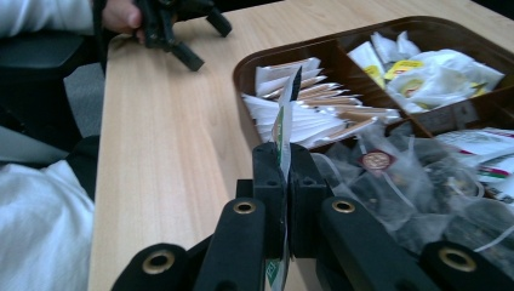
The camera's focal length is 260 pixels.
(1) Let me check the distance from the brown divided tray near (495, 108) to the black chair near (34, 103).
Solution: 568 mm
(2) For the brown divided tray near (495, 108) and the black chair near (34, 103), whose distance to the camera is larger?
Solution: the black chair
